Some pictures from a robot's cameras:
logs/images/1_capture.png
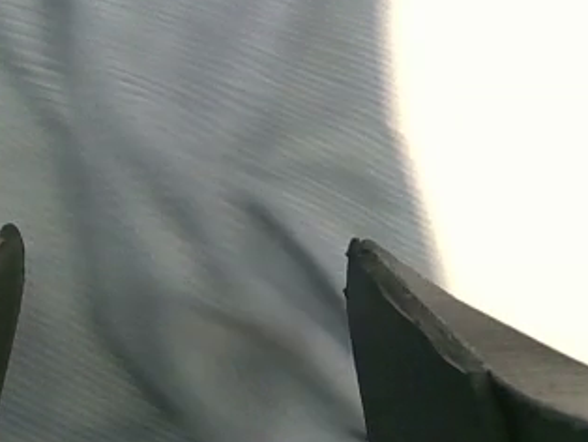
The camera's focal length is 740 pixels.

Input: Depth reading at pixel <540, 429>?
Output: 6.7 centimetres
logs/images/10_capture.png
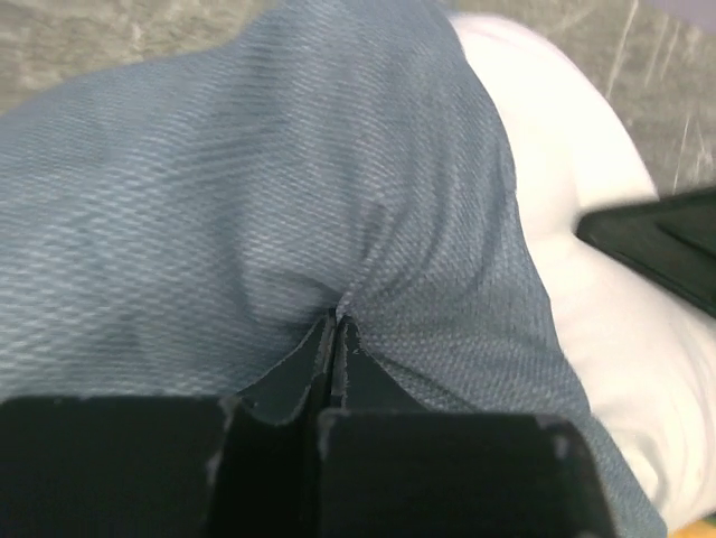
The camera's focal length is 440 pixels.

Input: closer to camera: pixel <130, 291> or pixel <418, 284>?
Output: pixel <130, 291>
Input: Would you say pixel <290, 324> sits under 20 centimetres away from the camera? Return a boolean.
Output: true
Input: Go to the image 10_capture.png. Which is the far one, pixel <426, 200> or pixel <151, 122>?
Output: pixel <426, 200>
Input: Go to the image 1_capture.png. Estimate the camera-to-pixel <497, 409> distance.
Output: 7.7 centimetres
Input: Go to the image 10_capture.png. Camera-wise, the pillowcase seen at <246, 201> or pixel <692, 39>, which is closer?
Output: the pillowcase seen at <246, 201>
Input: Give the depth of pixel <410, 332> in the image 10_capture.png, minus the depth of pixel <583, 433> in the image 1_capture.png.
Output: 9.1 centimetres
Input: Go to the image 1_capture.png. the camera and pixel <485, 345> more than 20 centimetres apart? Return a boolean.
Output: false
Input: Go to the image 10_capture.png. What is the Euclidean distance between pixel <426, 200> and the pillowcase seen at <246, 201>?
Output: 6.2 centimetres
